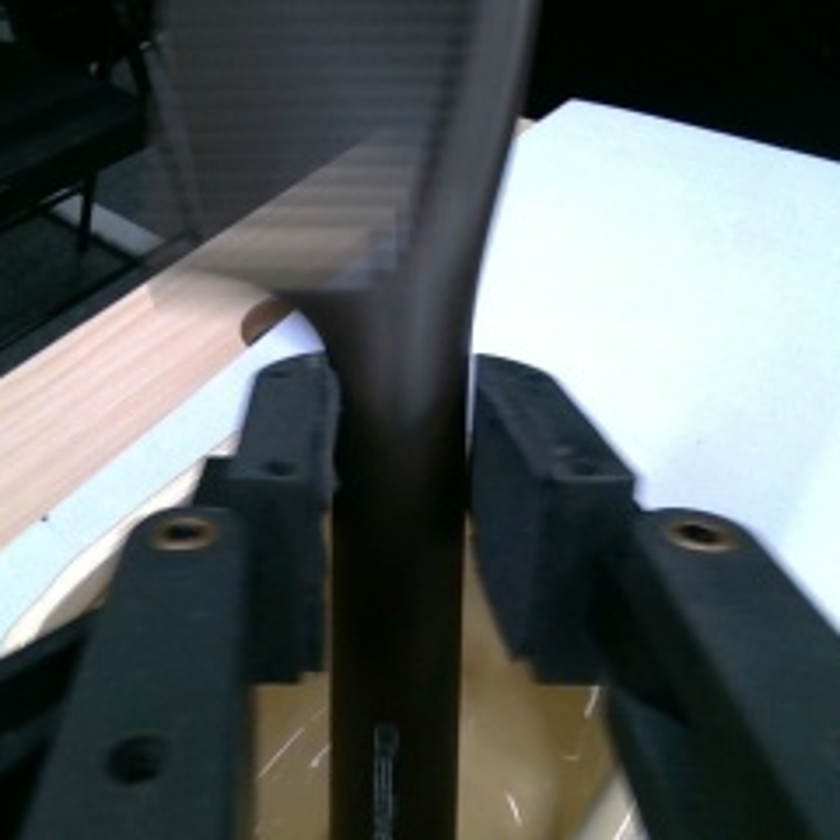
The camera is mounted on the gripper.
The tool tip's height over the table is 118 mm.
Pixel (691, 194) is 0 mm above the table.
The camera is 206 mm above the table.
